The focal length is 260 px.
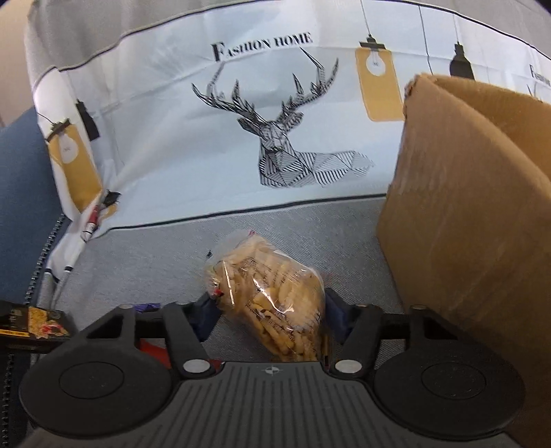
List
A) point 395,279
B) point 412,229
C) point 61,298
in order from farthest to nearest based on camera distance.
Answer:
point 61,298
point 395,279
point 412,229

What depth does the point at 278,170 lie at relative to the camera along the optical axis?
272 mm

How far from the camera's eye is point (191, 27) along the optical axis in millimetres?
245

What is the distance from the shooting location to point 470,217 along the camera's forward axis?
3.15 inches

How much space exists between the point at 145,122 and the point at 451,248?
1.156 feet

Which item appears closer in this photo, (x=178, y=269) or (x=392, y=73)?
(x=178, y=269)

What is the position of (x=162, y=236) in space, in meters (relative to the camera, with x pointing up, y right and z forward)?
(-0.005, -0.104, 0.225)

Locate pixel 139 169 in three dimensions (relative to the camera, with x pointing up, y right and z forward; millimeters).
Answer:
(83, -177, 301)

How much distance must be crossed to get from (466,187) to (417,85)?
6.0cm

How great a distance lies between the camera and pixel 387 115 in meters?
0.295

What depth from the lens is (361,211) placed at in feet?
0.706

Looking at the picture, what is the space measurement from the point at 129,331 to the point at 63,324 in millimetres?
185

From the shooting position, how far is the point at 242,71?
0.274 metres

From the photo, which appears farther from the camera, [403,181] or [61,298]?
[61,298]

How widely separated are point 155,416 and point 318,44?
14.49 inches

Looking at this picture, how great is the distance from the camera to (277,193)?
0.245m

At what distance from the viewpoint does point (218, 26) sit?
25.1cm

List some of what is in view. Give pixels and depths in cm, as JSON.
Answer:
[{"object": "cardboard box", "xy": [475, 206], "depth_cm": 7.6}]
